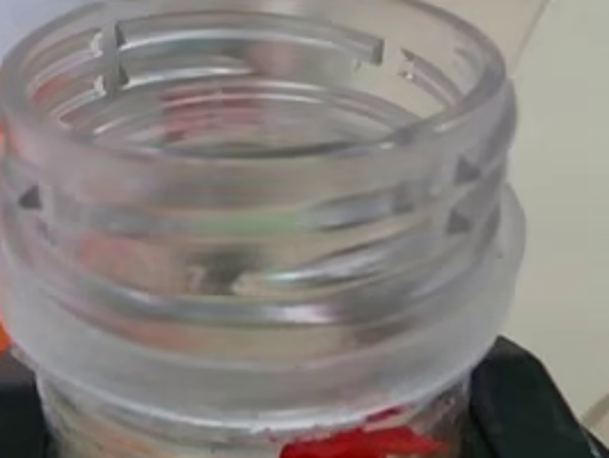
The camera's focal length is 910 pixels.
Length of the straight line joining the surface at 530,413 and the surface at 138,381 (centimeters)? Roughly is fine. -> About 3 centimeters apart.
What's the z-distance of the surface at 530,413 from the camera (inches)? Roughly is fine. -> 3 inches, roughly.
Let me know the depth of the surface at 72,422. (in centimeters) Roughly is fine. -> About 6 centimeters.
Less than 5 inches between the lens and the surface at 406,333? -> Yes.
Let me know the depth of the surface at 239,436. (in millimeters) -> I'd estimate 59 millimeters.
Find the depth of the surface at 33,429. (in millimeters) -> It's roughly 67 millimeters from the lens.
